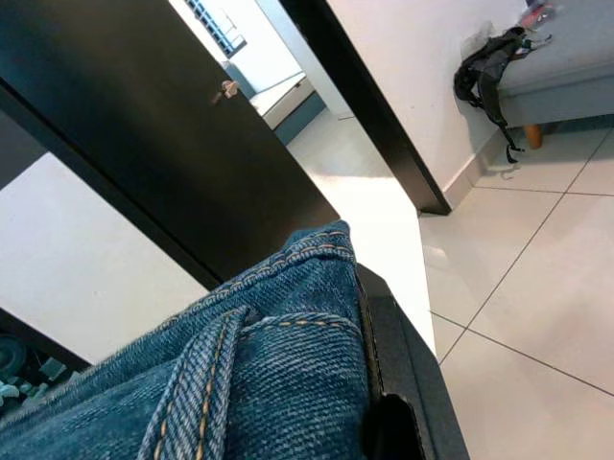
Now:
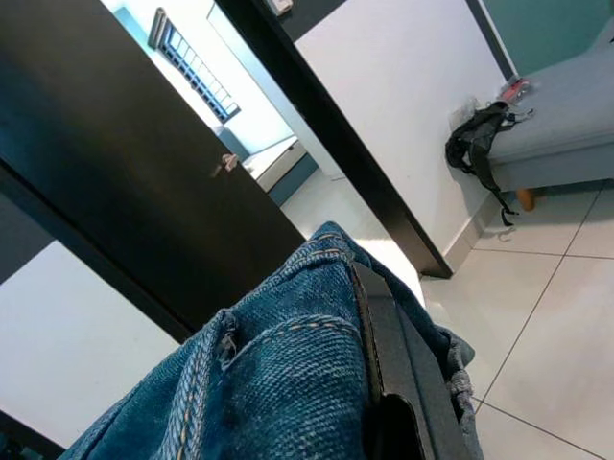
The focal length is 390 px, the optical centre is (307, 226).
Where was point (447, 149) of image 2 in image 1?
[456, 80]
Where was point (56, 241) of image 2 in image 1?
[49, 153]
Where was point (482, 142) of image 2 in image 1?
[492, 71]
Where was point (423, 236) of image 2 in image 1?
[424, 170]
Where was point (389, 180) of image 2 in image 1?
[391, 110]
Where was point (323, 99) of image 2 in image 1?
[326, 17]
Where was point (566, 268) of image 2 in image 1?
[565, 205]
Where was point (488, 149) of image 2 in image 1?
[499, 78]
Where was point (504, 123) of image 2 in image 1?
[518, 50]
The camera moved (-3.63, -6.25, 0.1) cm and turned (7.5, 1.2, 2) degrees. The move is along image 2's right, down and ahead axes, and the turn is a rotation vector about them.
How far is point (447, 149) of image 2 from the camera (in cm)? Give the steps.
In image 1: (456, 80)
Lens distortion: small
Corrected for the turn = (456, 80) rotated by (-7.5, -1.2, -2) degrees = (437, 132)
Parallax in y = 132 − 149 = -17 px
Pixels from centre = 132 − 226 = -94 px
Depth = (focal length × move down − pixels from centre × move ahead) / parallax = (390 × (-6.25) − (-94) × 0.1) / (-17) = (-2437.5 − (-9.4)) / (-17) = -2428.1 / (-17) = 142.8 cm
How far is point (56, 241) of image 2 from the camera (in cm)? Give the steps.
In image 1: (49, 153)
Lens distortion: small
Corrected for the turn = (49, 153) rotated by (-7.5, -1.2, -2) degrees = (39, 213)
Parallax in y = 213 − 241 = -28 px
Pixels from centre = 213 − 226 = -13 px
Depth = (focal length × move down − pixels from centre × move ahead) / parallax = (390 × (-6.25) − (-13) × 0.1) / (-28) = (-2437.5 − (-1.3)) / (-28) = -2436.2 / (-28) = 87.0 cm
